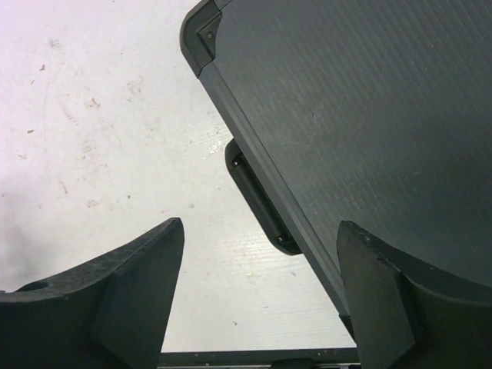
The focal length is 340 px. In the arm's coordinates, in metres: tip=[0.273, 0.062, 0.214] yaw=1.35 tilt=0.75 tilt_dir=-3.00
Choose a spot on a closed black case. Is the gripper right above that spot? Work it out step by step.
Closed black case: pixel (419, 131)
Where the gripper would land: (309, 182)
Gap right in the picture ≈ 0.075 m
Gap up in the picture ≈ 0.039 m
Picture right, in the arm's axes = (cos(yaw), sin(yaw)) = (cos(1.35), sin(1.35)) = (0.219, 0.976)
Picture up, in the arm's axes = (-sin(yaw), cos(yaw)) = (-0.976, 0.219)
Move = gap right × picture right + gap up × picture up = 0.075 × (0.219, 0.976) + 0.039 × (-0.976, 0.219) = (-0.022, 0.082) m
Target = tip + move = (0.273, 0.062) + (-0.022, 0.082) = (0.251, 0.144) m
Distance to move = √((-0.022)² + 0.082²) = 0.085 m
Lined up (within 0.02 m)? 0.085 ≥ 0.02, so no
